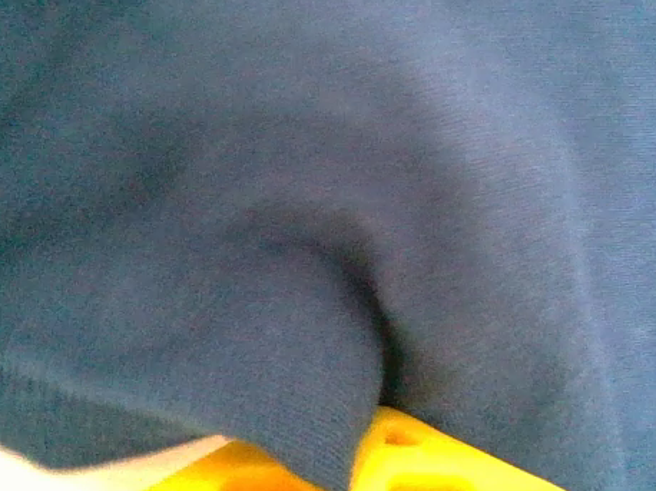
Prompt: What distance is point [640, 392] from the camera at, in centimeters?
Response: approx. 10.1 centimeters

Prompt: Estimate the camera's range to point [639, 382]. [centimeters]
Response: approx. 10.0 centimeters

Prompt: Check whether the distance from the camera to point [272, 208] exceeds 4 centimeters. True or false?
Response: true

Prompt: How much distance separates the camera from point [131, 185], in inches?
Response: approx. 3.5 inches

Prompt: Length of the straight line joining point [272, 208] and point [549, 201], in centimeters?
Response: approx. 4.4 centimeters

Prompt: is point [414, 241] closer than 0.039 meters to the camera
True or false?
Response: false

